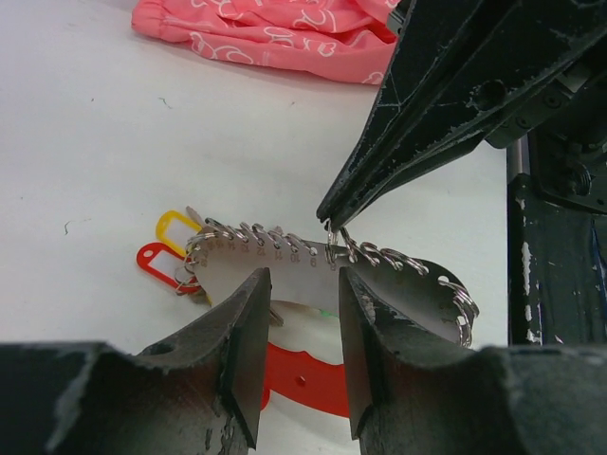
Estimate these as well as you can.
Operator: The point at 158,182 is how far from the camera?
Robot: 272 mm
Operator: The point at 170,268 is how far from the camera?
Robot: 239 mm
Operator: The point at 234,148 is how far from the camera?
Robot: 301 mm
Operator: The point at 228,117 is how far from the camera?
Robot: 318 mm
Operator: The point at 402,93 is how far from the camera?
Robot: 120 mm
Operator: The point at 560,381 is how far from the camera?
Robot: 31 mm
